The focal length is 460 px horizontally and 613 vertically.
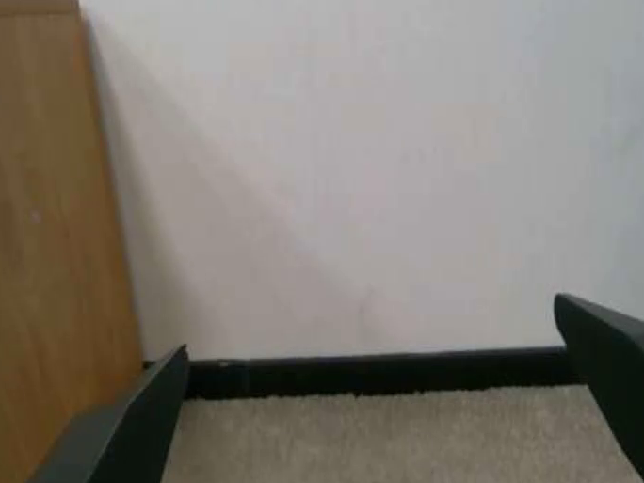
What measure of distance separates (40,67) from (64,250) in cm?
14.6

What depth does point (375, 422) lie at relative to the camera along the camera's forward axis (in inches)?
25.51

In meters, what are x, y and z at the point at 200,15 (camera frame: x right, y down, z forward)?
(-0.146, -0.204, 0.565)

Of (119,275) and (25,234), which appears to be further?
(119,275)

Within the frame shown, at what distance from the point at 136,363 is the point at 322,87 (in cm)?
40.0

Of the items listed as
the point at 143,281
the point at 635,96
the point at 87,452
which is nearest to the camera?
the point at 87,452

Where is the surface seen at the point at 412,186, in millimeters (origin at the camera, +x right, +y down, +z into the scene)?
(121, -54, 606)

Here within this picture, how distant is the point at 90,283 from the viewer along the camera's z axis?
56.4 centimetres

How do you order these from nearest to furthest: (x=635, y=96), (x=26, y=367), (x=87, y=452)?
(x=87, y=452), (x=26, y=367), (x=635, y=96)

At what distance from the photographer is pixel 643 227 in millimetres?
601

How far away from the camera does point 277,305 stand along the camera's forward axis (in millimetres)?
666

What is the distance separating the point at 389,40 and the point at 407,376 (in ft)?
1.177

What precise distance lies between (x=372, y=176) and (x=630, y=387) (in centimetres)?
52.0

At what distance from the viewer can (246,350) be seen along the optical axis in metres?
0.690

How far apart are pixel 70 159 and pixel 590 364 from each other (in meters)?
0.557

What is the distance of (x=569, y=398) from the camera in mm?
652

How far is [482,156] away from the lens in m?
0.590

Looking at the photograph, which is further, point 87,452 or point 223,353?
point 223,353

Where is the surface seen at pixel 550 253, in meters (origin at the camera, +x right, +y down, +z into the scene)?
(0.316, 0.013, 0.619)

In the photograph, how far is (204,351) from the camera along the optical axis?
69.4cm

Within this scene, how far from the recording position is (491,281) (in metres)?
0.636

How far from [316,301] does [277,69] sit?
0.245 meters
